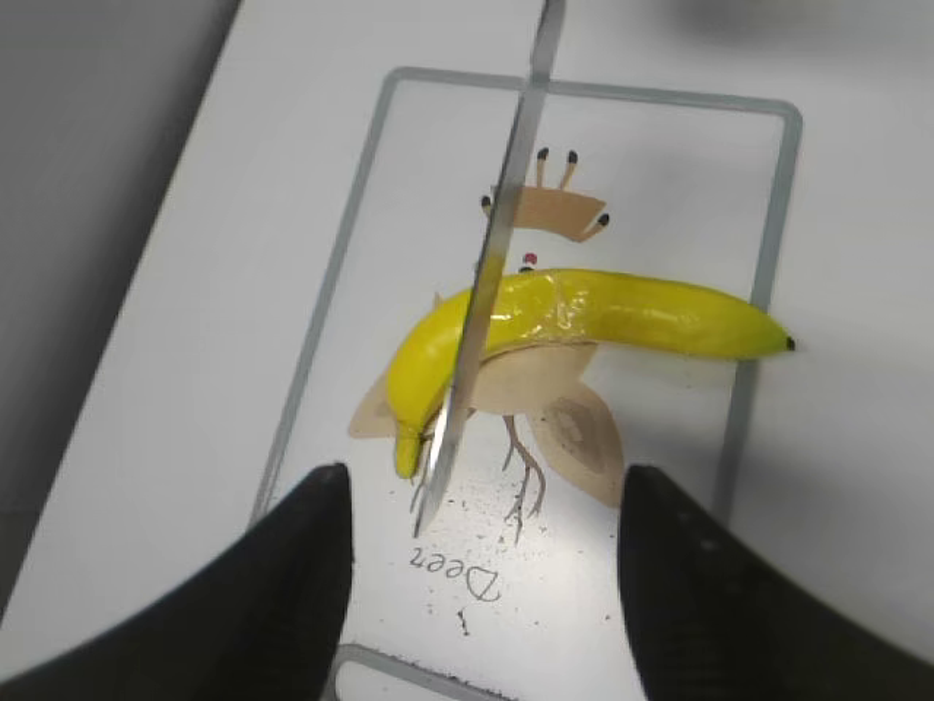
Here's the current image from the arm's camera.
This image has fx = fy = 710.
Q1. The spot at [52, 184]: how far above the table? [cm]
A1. 4.2 cm

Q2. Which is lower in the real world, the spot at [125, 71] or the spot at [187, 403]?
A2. the spot at [187, 403]

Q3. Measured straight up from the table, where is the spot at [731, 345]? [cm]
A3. 3.4 cm

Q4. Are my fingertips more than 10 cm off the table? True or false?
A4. true

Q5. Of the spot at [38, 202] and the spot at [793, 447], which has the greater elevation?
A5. the spot at [38, 202]

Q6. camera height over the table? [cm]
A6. 34.9 cm

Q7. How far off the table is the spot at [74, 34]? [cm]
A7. 6.4 cm

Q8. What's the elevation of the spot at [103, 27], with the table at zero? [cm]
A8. 5.0 cm

